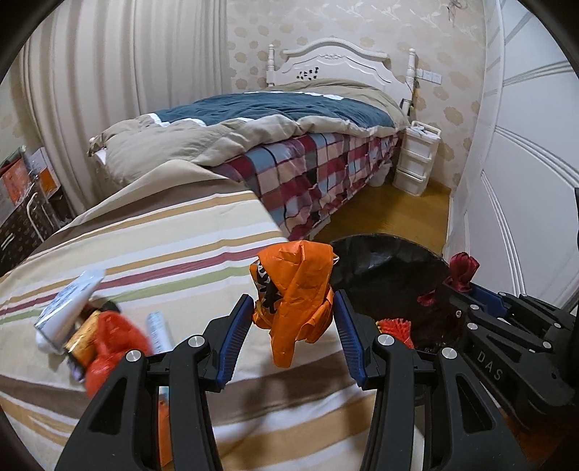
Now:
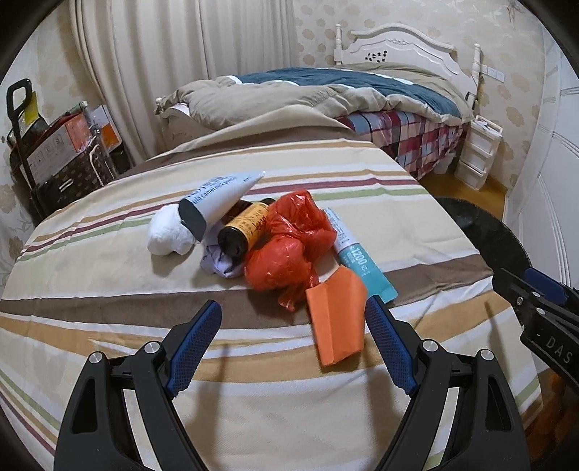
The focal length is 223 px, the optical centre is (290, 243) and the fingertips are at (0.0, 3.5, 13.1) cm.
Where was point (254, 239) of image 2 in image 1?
[88, 355]
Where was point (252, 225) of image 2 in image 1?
[83, 343]
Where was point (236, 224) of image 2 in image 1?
[72, 344]
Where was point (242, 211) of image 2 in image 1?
[87, 318]
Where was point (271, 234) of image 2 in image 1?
[96, 352]
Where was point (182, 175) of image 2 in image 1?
[73, 257]
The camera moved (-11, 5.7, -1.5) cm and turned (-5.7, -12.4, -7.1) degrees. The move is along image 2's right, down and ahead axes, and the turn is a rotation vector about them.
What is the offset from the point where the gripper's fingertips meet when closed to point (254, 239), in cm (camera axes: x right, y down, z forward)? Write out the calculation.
In image 1: (88, 355)
Lens distortion: too large to triangulate
Depth by eye ≈ 14.7 cm
Right of the camera = (x − centre x) × depth ÷ focal length = (254 − 290) × 14.7 ÷ 223 = -2.4 cm
Down from the camera = (y − centre y) × depth ÷ focal length = (239 − 243) × 14.7 ÷ 223 = -0.3 cm
From the fingertips = (right, down, depth) − fingertips = (-2.4, -0.3, 14.7) − (0.0, 3.5, 13.1) = (-2.4, -3.8, 1.6) cm
Between the fingers? no
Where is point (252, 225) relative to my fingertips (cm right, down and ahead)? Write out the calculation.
In image 1: (83, 343)
Lens distortion: too large to triangulate
Depth by eye ≈ 15.0 cm
Right of the camera = (x − centre x) × depth ÷ focal length = (252 − 290) × 15.0 ÷ 223 = -2.6 cm
Down from the camera = (y − centre y) × depth ÷ focal length = (225 − 243) × 15.0 ÷ 223 = -1.2 cm
From the fingertips = (right, down, depth) − fingertips = (-2.6, -1.2, 15.0) − (0.0, 3.5, 13.1) = (-2.6, -4.7, 1.9) cm
Between the fingers? no
